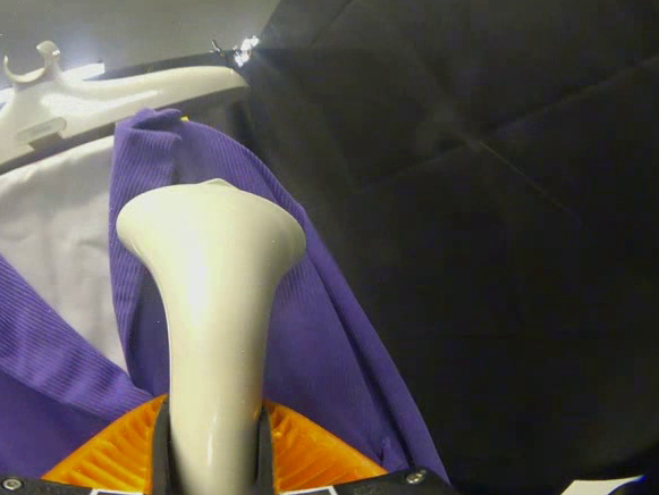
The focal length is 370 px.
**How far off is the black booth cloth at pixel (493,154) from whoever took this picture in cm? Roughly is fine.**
55 cm.

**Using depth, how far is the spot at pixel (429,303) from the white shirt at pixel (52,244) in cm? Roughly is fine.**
68 cm.

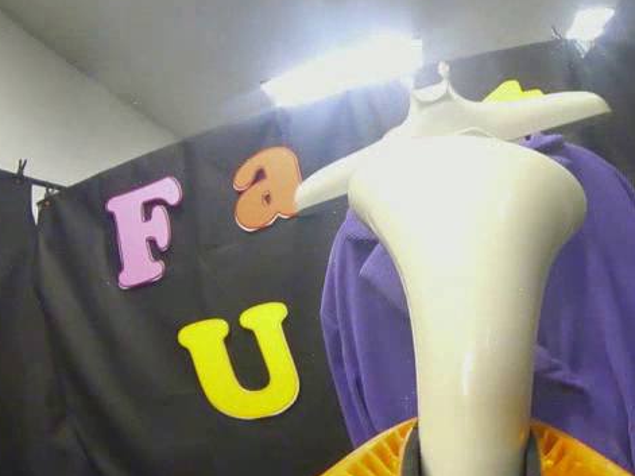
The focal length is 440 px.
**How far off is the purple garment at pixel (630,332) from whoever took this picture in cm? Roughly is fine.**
30 cm.

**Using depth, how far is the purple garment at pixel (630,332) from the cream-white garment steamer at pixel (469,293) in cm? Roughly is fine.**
29 cm.

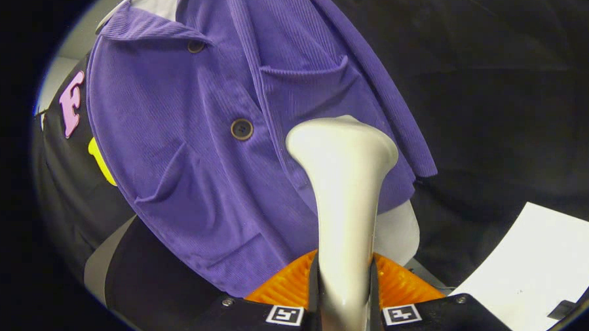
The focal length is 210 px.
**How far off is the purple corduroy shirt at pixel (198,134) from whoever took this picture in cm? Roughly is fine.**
19 cm.

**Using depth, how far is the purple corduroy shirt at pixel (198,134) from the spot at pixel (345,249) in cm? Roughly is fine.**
17 cm.

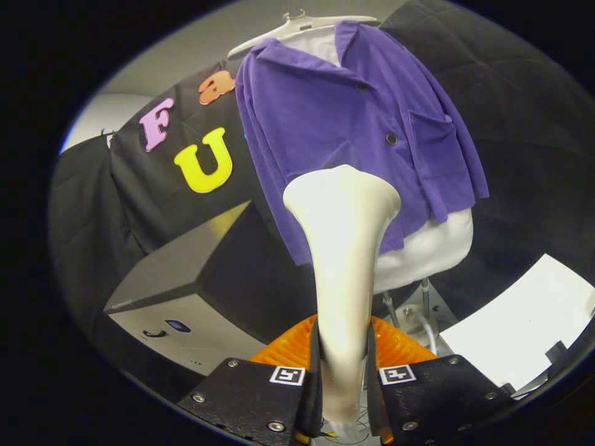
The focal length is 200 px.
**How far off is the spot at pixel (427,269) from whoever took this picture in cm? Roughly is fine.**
32 cm.

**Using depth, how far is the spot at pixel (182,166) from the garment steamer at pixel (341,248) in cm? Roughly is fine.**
106 cm.

